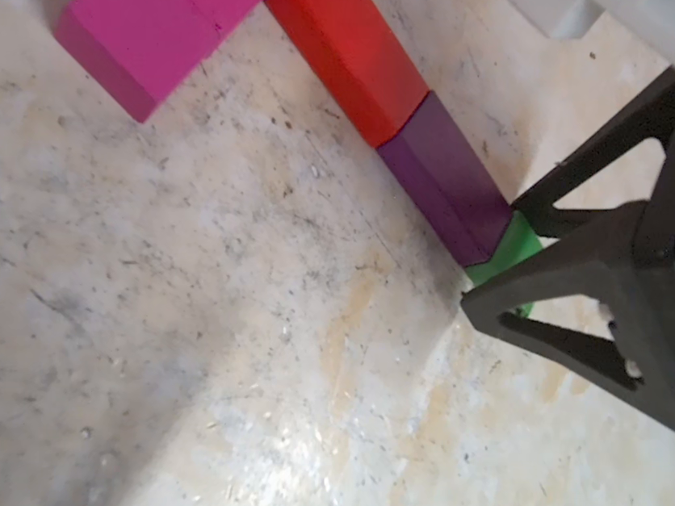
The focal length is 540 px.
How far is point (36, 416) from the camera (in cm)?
13.1
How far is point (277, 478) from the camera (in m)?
0.165
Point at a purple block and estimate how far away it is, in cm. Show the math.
Position in the image: (433, 161)
Edges: (407, 123), (495, 250)
Apparent span = sqrt((495 - 407)^2 + (250 - 123)^2) = 155 px
Actual span ≈ 6.0 cm
Distance from the camera = focal length * actual span / apparent span = 540 * 6.0 / 155 = 20.9 cm
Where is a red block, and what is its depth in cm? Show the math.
Position in the image: (320, 3)
Edges: (314, 71), (385, 21)
Apparent span = sqrt((385 - 314)^2 + (71 - 21)^2) = 87 px
Actual span ≈ 3.1 cm
Distance from the camera = focal length * actual span / apparent span = 540 * 3.1 / 87 = 19.2 cm
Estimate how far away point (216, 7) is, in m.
0.154
